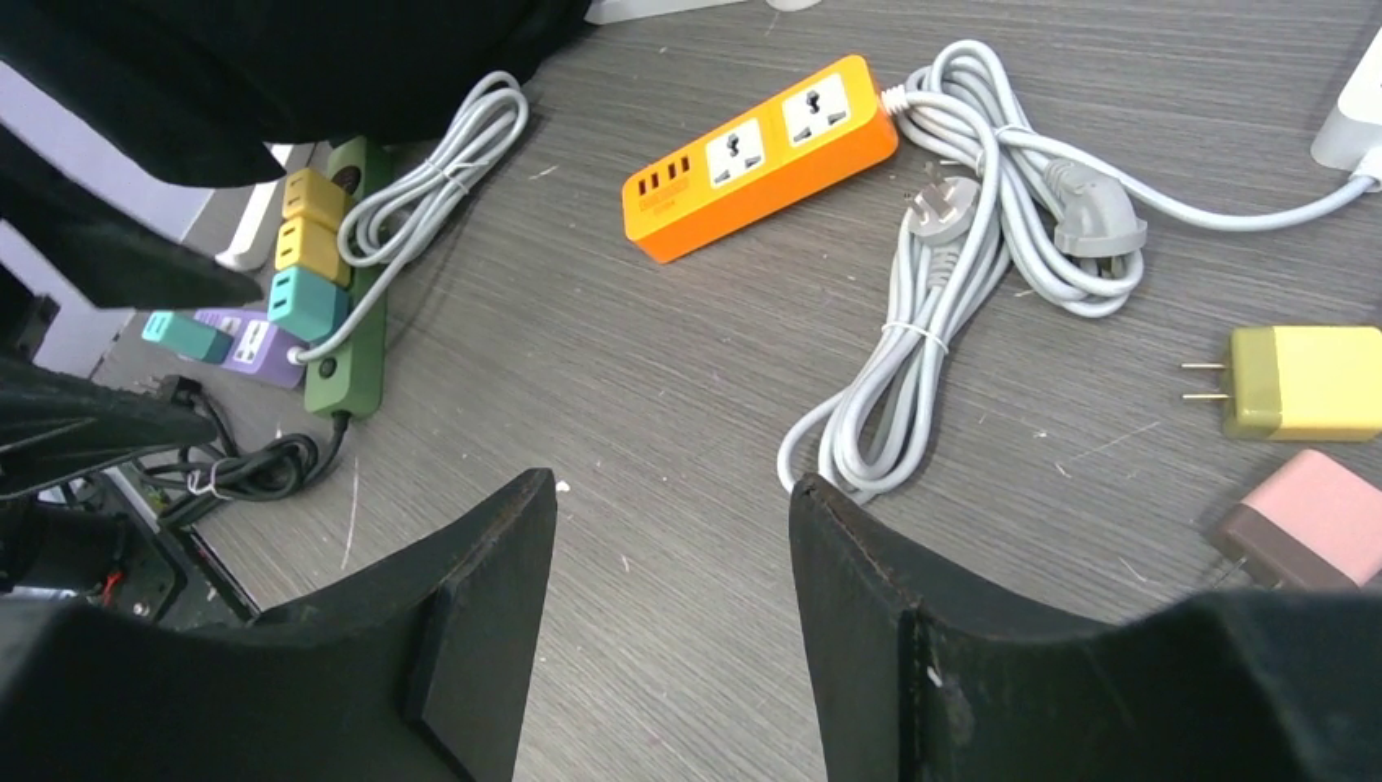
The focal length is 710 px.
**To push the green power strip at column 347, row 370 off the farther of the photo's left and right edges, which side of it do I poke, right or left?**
Left.

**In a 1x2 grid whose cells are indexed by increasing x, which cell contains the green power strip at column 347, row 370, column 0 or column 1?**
Column 0.

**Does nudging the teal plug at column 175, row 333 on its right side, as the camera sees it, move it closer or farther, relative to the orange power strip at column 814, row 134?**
Farther.

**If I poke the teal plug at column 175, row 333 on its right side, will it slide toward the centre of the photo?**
No.

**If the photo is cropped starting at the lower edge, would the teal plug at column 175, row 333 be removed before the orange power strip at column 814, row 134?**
Yes.

